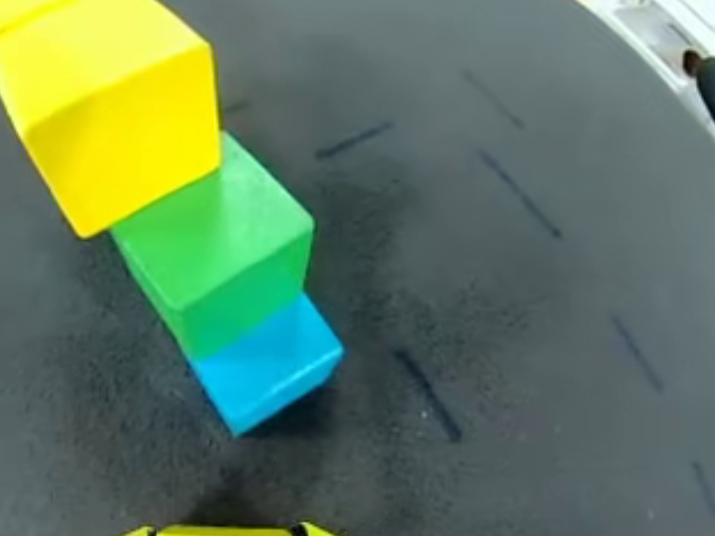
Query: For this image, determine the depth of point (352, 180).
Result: Depth: 168 mm.
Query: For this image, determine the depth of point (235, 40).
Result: Depth: 197 mm.
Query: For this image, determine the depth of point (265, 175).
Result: Depth: 89 mm.
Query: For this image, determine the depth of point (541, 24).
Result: Depth: 258 mm.
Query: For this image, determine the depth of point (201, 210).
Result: Depth: 83 mm.
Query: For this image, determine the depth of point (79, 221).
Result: Depth: 74 mm.
